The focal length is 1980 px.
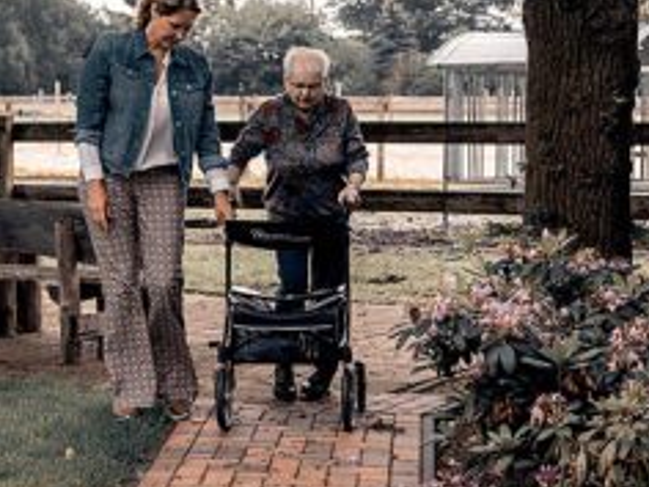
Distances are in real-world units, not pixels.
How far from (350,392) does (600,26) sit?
2.07 meters

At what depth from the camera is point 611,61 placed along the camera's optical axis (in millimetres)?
9209

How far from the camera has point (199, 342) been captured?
11.5 metres

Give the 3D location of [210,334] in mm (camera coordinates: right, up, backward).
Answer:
(-691, -549, -11987)

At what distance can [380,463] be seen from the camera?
8.03m

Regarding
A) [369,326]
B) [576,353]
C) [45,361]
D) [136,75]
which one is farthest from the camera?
[369,326]

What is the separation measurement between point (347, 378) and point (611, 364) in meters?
2.01

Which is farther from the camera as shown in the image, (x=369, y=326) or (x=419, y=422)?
(x=369, y=326)

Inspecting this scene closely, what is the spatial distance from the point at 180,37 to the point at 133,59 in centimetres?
23

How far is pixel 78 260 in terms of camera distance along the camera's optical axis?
10.5 m

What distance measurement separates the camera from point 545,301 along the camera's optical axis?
7650 millimetres

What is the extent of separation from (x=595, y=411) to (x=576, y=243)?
2671 millimetres

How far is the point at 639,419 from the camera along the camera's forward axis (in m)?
5.88

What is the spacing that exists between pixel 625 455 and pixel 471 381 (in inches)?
60.0

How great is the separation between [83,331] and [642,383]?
16.1 ft

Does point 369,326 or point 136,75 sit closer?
point 136,75

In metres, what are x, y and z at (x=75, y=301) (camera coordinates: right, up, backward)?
(-1.31, -0.31, -10.41)

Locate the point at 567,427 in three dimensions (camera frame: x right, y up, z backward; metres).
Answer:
(0.78, -0.59, -6.45)

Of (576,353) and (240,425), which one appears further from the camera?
(240,425)

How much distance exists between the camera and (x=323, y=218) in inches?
355

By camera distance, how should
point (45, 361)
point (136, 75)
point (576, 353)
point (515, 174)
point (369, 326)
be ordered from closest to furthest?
point (576, 353) → point (136, 75) → point (45, 361) → point (369, 326) → point (515, 174)

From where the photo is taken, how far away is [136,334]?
340 inches

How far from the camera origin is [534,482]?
7357mm
